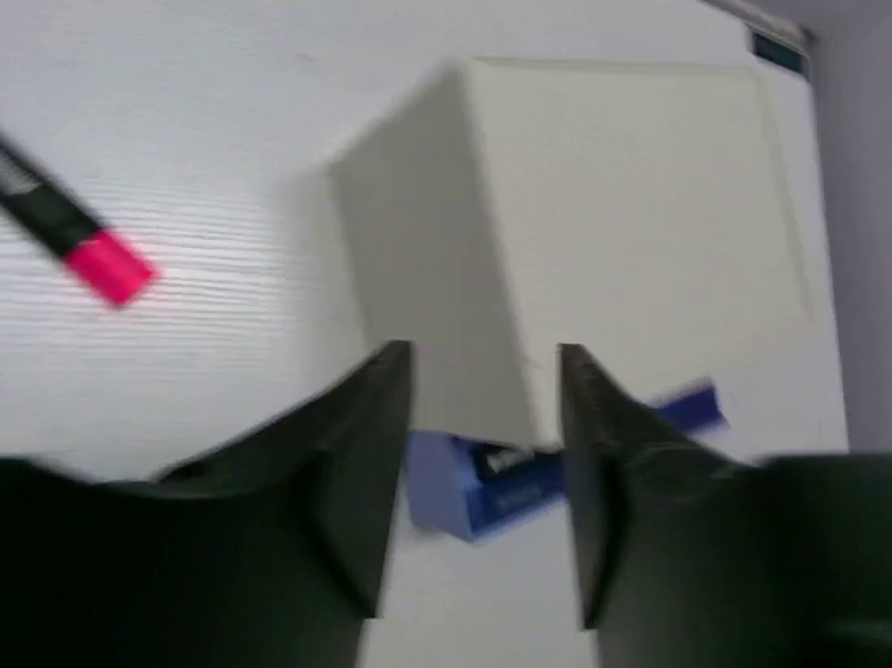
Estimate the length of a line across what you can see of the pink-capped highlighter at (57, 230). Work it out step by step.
Physical size ~ 2.6 cm
Edges: (42, 248), (79, 205)
Apparent size = sqrt((79 - 42)**2 + (248 - 205)**2) = 57 px
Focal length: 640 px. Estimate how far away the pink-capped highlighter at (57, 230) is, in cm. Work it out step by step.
Depth = focal length * physical size / apparent size = 640 * 2.6 / 57 = 29.2 cm
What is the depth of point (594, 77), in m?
0.314
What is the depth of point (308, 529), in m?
0.073
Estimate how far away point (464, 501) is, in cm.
34.7
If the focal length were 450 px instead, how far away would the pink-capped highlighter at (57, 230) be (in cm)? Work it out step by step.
Depth = focal length * physical size / apparent size = 450 * 2.6 / 57 = 20.5 cm
